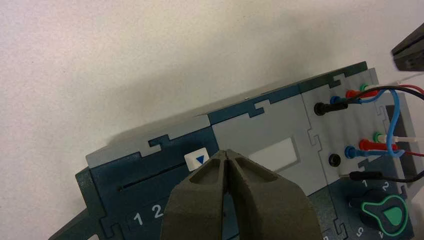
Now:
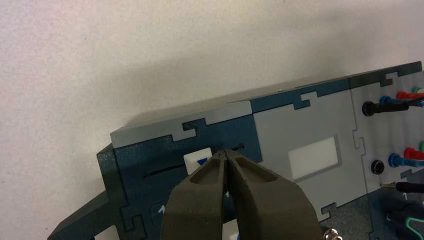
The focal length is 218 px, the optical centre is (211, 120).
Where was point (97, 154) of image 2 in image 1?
[76, 175]
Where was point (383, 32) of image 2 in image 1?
[342, 33]
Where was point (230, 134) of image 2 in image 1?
[192, 146]
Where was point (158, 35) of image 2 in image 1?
[130, 60]
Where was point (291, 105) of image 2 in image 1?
[246, 114]
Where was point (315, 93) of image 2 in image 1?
[267, 100]
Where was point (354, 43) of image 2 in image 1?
[315, 46]
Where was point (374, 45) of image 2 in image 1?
[335, 46]
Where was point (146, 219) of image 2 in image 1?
[123, 226]
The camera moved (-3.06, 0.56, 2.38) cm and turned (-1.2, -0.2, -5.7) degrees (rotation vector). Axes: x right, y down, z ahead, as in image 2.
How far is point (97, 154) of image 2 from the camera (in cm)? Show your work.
In image 1: (76, 175)
Lens distortion: small
With the camera's turn undone = (76, 175) rotated by (1.2, 0.2, 5.7) degrees = (73, 157)
Disparity in x = 73 - 97 = -24 px
Pixels from centre = 73 - 211 = -138 px
Depth = (focal length * move right - pixels from centre * move ahead) / disparity = (218 * (-3.06) - (-138) * 2.38) / (-24) = (-667.08 - (-328.44)) / (-24) = -338.64 / (-24) = 14.1 cm
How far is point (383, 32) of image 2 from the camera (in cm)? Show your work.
In image 1: (342, 33)
Lens distortion: small
With the camera's turn undone = (342, 33) rotated by (1.2, 0.2, 5.7) degrees = (352, 41)
Disparity in x = 352 - 383 = -31 px
Pixels from centre = 352 - 211 = 141 px
Depth = (focal length * move right - pixels from centre * move ahead) / disparity = (218 * (-3.06) - 141 * 2.38) / (-31) = (-667.08 - 335.58) / (-31) = -1002.66 / (-31) = 32.3 cm
